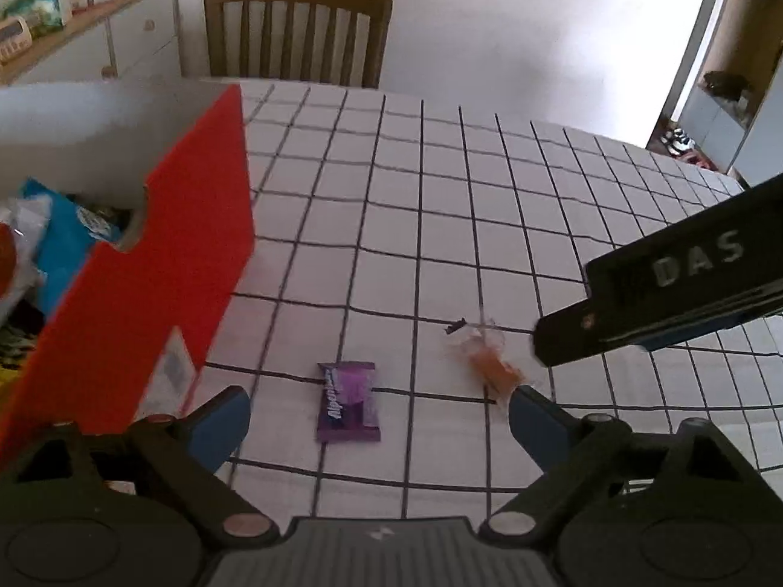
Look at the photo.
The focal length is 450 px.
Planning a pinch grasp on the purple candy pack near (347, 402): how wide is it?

2.4 cm.

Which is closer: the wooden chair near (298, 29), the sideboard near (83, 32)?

The sideboard.

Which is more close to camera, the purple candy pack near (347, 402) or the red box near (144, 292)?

The red box.

